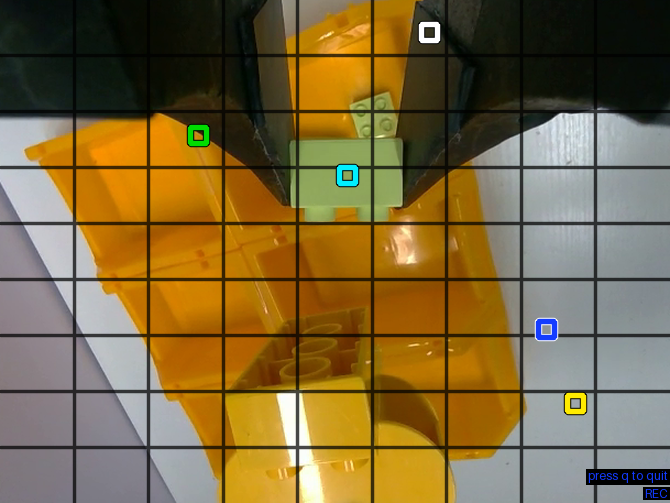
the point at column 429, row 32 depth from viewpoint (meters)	0.094
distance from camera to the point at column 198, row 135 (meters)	0.298
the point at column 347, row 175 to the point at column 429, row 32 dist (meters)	0.048
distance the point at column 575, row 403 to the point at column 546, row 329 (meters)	0.094
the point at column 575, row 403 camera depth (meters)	0.426
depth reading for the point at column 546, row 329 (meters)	0.398
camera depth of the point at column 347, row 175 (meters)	0.131
